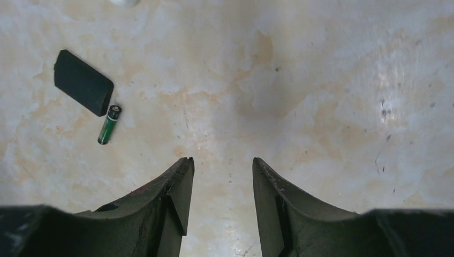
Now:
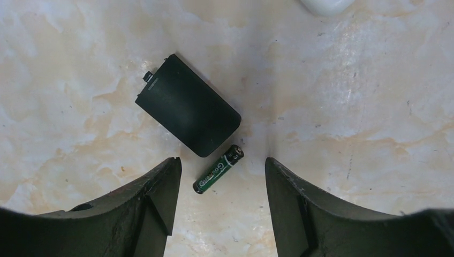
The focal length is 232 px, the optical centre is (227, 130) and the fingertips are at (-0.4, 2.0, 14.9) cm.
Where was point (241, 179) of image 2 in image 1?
[123, 131]
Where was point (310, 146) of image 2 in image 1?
[155, 102]
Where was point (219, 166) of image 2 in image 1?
[106, 122]
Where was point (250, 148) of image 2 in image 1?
[121, 106]
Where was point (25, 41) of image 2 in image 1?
out of view
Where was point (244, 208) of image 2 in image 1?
[132, 156]
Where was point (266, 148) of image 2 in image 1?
[130, 105]
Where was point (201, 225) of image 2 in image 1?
[111, 171]
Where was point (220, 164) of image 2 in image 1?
[106, 120]
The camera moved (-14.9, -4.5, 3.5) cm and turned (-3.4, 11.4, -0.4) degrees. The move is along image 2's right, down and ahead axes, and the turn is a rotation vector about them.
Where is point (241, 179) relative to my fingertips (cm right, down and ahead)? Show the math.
Same point in image 1: (123, 131)
Lens distortion: small
With the camera's turn undone = (123, 131) rotated by (3.4, -11.4, 0.4) degrees = (61, 115)
Parallax in x = 61 - 241 = -180 px
Pixels from centre = 61 - 227 = -166 px
Depth = (focal length * move right - pixels from centre * move ahead) / parallax = (232 * (-14.9) - (-166) * 3.5) / (-180) = (-3456.8 - (-581)) / (-180) = -2875.8 / (-180) = 16.0 cm
Right of the camera = (x - centre x) * depth / focal length = (241 - 227) * 16.0 / 232 = 1.0 cm
Down from the camera = (y - centre y) * depth / focal length = (179 - 130) * 16.0 / 232 = 3.4 cm
Offset = (right, down, depth) - fingertips = (1.0, 3.4, 16.0) - (-0.4, 2.0, 14.9) = (1.4, 1.4, 1.1) cm
Between the fingers? maybe
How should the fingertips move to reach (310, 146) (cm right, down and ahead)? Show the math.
Same point in image 1: (155, 102)
Lens distortion: small
With the camera's turn undone = (155, 102) rotated by (3.4, -11.4, 0.4) degrees = (100, 84)
Parallax in x = 100 - 310 = -210 px
Pixels from centre = 100 - 227 = -127 px
Depth = (focal length * move right - pixels from centre * move ahead) / parallax = (232 * (-14.9) - (-127) * 3.5) / (-210) = (-3456.8 - (-444.5)) / (-210) = -3012.3 / (-210) = 14.3 cm
Right of the camera = (x - centre x) * depth / focal length = (310 - 227) * 14.3 / 232 = 5.1 cm
Down from the camera = (y - centre y) * depth / focal length = (146 - 130) * 14.3 / 232 = 1.0 cm
Offset = (right, down, depth) - fingertips = (5.1, 1.0, 14.3) - (-0.4, 2.0, 14.9) = (5.5, -1.0, -0.6) cm
Between the fingers? no
